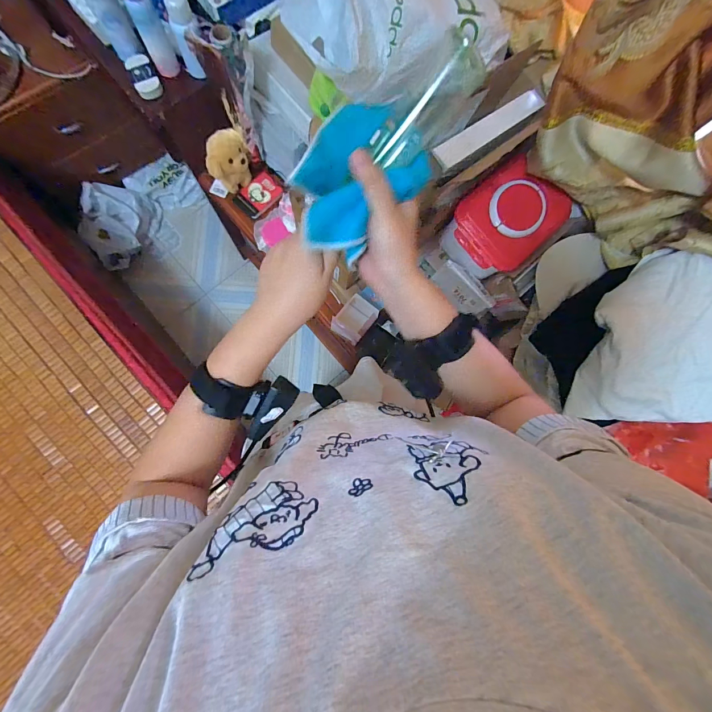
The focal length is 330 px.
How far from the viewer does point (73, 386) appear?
81.1 centimetres

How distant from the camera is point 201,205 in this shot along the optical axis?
1.427 metres

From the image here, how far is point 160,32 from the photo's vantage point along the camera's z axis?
0.621 m

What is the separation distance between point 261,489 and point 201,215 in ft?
4.876

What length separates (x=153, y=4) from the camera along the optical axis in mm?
604

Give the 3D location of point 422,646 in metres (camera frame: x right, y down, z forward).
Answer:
(0.028, 0.121, 0.139)

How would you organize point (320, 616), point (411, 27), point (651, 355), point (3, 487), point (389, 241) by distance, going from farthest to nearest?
point (3, 487), point (651, 355), point (411, 27), point (389, 241), point (320, 616)

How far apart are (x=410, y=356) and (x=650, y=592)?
0.246 m

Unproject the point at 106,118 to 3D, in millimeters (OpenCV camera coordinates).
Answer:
(-850, -807, 1134)

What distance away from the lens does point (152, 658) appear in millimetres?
152

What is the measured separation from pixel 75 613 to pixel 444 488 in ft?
0.746

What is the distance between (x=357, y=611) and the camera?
0.514ft

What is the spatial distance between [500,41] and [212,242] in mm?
1226

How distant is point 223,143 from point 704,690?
93.4 cm

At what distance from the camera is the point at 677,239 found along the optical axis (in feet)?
1.533

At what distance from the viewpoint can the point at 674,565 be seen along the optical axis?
14.7 centimetres

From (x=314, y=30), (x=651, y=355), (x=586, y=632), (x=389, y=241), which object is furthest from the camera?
(x=314, y=30)

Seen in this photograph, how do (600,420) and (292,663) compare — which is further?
(600,420)

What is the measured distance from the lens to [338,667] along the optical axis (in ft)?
0.453

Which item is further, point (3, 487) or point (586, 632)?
point (3, 487)

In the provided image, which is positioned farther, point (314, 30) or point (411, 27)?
point (314, 30)

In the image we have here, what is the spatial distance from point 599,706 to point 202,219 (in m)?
1.645

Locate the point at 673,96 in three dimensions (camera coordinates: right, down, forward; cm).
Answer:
(34.3, -28.0, 36.1)
